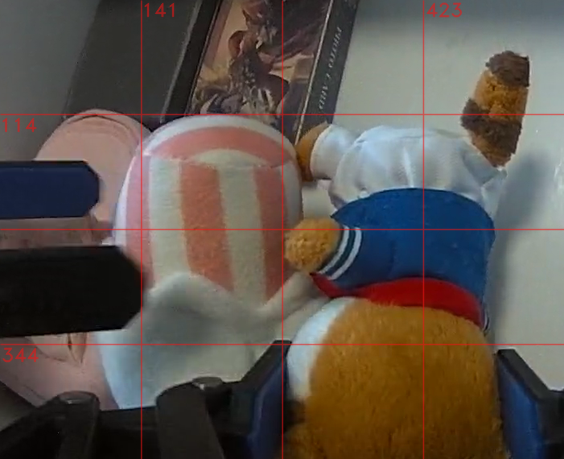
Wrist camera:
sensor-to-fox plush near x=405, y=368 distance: 4.6 inches
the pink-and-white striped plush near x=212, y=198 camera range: 6.2 inches
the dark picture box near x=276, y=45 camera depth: 9.1 inches
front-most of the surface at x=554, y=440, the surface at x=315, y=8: the surface at x=554, y=440
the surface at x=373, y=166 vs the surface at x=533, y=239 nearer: the surface at x=373, y=166
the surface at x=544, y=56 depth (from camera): 7.7 inches
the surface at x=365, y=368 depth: 4.6 inches
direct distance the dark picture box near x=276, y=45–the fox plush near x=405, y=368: 6.1 inches
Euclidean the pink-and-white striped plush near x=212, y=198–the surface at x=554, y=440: 4.0 inches
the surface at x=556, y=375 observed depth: 6.9 inches
